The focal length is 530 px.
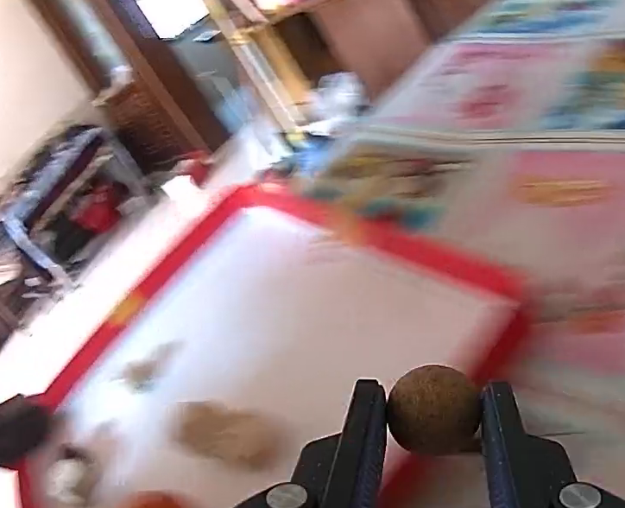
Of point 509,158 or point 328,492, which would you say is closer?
point 328,492

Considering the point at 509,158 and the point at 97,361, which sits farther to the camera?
the point at 97,361

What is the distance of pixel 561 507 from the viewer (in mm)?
68

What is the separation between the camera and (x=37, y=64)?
4363mm

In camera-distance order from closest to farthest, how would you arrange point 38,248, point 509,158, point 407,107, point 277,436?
point 277,436, point 509,158, point 407,107, point 38,248

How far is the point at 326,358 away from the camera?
248mm

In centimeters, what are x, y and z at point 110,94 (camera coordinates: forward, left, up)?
(418.1, 177.8, 132.0)

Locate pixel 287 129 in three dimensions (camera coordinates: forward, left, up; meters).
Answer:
(2.341, 0.121, 0.552)

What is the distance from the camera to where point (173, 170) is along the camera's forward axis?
13.663 ft

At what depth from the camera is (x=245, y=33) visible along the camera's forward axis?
6.673 feet

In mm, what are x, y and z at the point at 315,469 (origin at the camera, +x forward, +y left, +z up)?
(90, 1, -38)

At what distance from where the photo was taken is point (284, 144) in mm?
2520

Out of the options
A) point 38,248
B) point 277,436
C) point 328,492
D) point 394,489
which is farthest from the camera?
point 38,248

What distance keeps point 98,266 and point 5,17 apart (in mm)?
2764

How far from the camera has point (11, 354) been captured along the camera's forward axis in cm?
345.9

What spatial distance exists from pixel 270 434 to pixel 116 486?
115 millimetres

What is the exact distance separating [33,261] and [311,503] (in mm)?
3985

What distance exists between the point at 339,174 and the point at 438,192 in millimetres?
94

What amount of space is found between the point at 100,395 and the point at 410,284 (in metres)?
0.235

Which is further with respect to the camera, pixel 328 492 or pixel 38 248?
pixel 38 248

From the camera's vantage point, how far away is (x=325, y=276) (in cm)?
29.4

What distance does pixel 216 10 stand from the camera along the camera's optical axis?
205.8 cm

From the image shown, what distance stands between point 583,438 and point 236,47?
7.249ft
